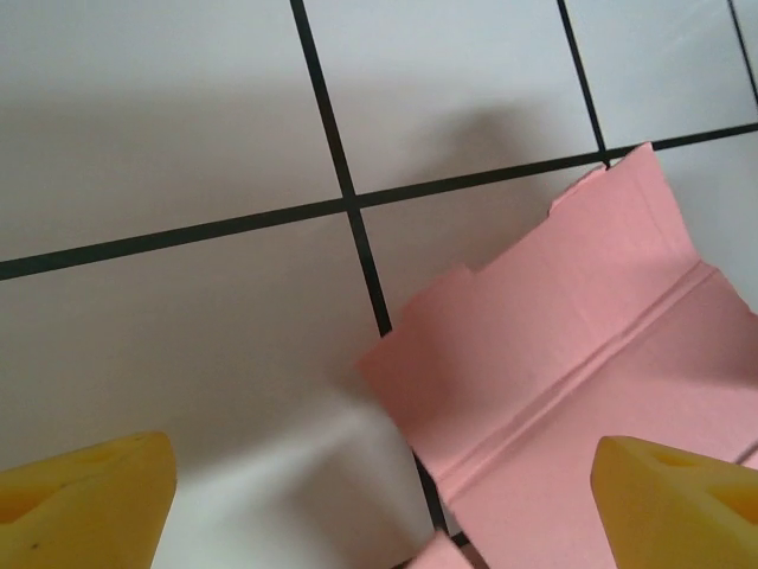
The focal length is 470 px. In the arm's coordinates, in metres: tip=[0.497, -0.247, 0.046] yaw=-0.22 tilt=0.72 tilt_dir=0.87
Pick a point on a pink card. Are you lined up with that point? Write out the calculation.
Pink card: pixel (598, 328)
Where the gripper would land, going straight down: (336, 435)
Gap right in the image ≈ 0.065 m
Gap up in the image ≈ 0.028 m
Image right, in the arm's axes = (cos(yaw), sin(yaw)) = (cos(-0.22), sin(-0.22)) = (0.976, -0.218)
Image up, in the arm's axes = (-sin(yaw), cos(yaw)) = (0.218, 0.976)
Move = gap right × image right + gap up × image up = 0.065 × (0.976, -0.218) + 0.028 × (0.218, 0.976) = (0.070, 0.013) m
New position = tip + move = (0.497, -0.247) + (0.070, 0.013) = (0.567, -0.234) m
Length of the move = √(0.070² + 0.013²) = 0.071 m
Lined up (within 0.02 m)? 0.071 ≥ 0.02, so no
